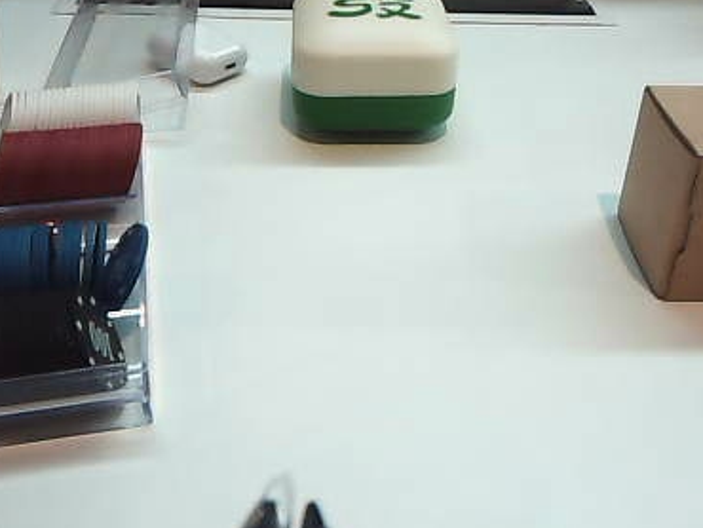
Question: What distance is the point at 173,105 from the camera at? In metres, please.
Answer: 0.480 m.

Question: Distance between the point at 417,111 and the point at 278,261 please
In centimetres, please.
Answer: 12.4 cm.

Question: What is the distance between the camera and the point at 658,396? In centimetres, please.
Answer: 31.1 cm.

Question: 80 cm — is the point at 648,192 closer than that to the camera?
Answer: Yes.

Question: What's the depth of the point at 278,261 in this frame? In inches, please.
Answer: 14.6 in.

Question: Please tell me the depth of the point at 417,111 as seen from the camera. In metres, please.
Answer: 0.440 m.

